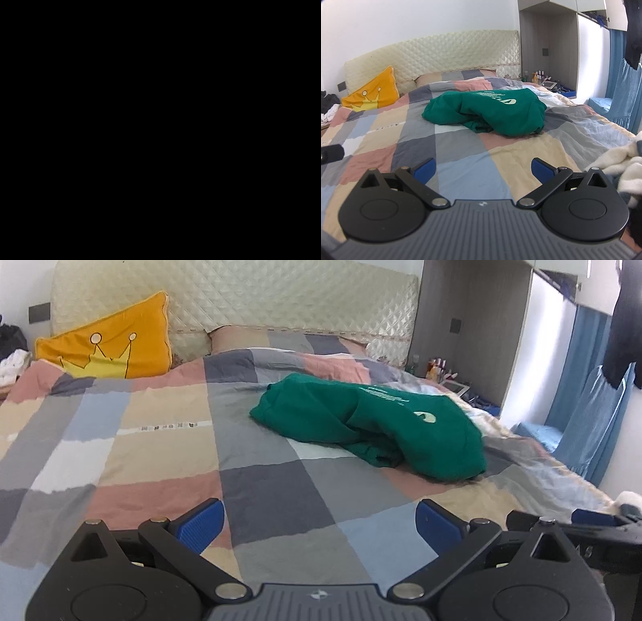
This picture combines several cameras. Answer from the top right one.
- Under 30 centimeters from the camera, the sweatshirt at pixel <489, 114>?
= No.
